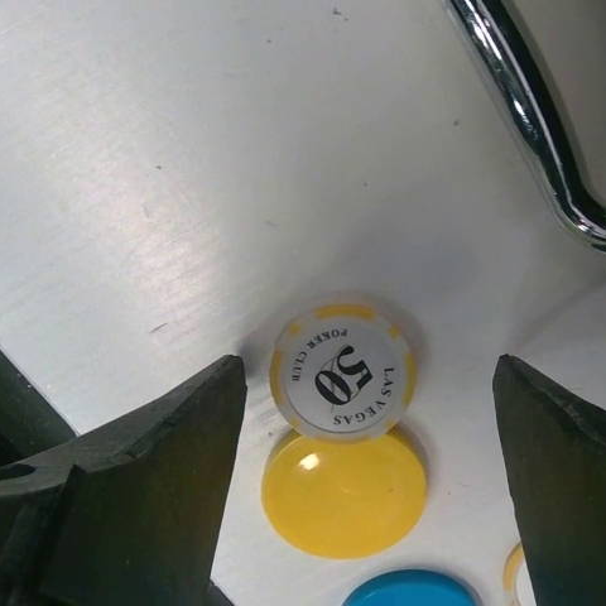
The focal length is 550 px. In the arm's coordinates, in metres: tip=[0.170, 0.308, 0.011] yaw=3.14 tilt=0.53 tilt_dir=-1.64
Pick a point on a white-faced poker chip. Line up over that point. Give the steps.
White-faced poker chip: pixel (342, 362)
Going straight down, the gripper lands at: (369, 360)
Error right in the image ≈ -0.007 m
Error up in the image ≈ -0.001 m
Image right, in the arm's axes = (cos(yaw), sin(yaw)) = (cos(3.14), sin(3.14)) = (-1.000, 0.002)
Image up, in the arm's axes = (-sin(yaw), cos(yaw)) = (-0.002, -1.000)
Move = error right × image right + error up × image up = -0.007 × (-1.000, 0.002) + (-0.001) × (-0.002, -1.000) = (0.007, 0.001) m
Goal = tip + move = (0.170, 0.308) + (0.007, 0.001) = (0.177, 0.309) m
Length of the move = √(0.007² + 0.001²) = 0.007 m
Lined up to begin with (within 0.02 m)? 0.007 < 0.02, so yes
